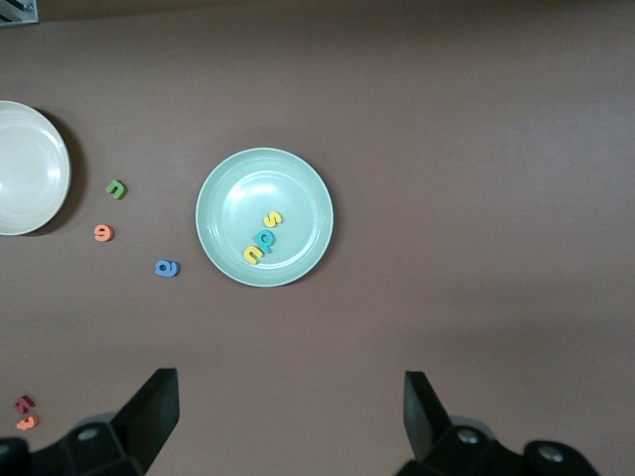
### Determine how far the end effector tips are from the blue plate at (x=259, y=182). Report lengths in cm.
43.4 cm.

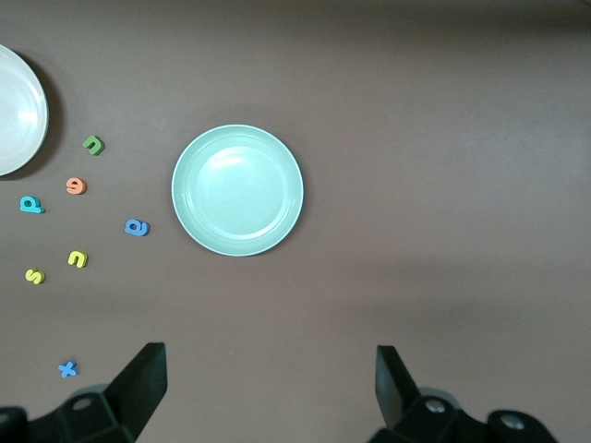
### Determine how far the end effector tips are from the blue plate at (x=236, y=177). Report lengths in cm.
42.4 cm.

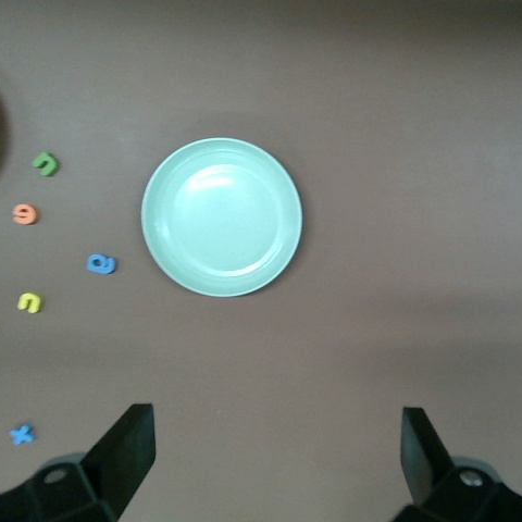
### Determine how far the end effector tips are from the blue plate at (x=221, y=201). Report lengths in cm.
41.8 cm.

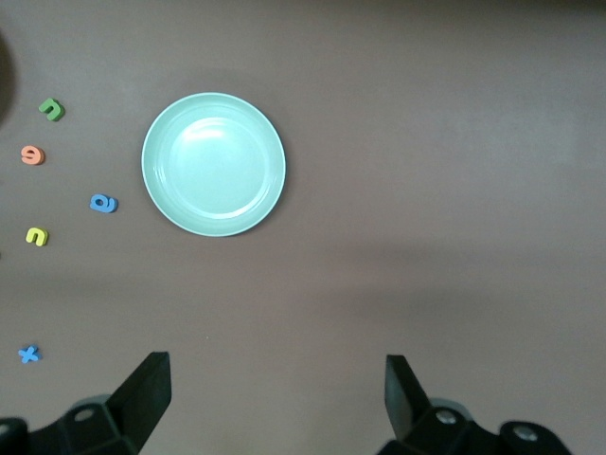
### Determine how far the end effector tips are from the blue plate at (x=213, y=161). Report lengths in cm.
41.7 cm.

